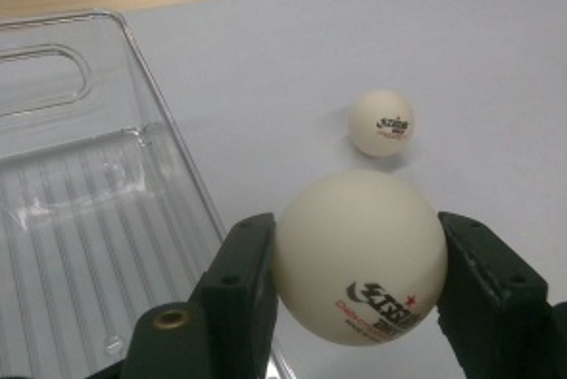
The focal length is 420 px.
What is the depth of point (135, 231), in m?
0.212
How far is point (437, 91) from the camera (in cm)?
31.1
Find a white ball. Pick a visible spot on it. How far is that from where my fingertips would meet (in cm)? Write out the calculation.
Where the fingertips would meet: pixel (351, 249), depth: about 11.4 cm
White ball: pixel (358, 247), depth: about 6.7 cm
Forward = object depth - fingertip depth = 6.7 - 11.4 = -4.7 cm
Right of the fingertips: about -0.3 cm
Down from the fingertips: about -0.3 cm
Distance = sqrt(forward^2 + right^2 + down^2) = sqrt((-4.7)^2 + (-0.3)^2 + (-0.3)^2) = 4.7 cm
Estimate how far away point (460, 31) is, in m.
0.359
